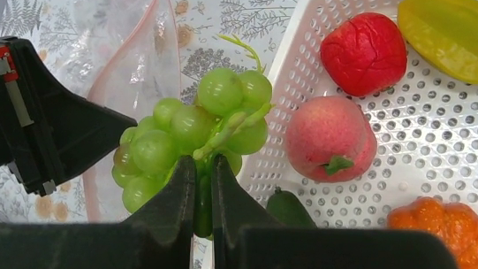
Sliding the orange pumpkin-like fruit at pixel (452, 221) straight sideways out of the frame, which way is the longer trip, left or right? left
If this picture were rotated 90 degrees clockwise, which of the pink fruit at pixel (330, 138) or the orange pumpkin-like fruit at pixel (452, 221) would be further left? the orange pumpkin-like fruit
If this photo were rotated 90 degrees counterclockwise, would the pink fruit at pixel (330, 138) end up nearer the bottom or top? top
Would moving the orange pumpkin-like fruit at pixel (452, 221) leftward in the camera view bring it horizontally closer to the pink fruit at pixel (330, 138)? yes
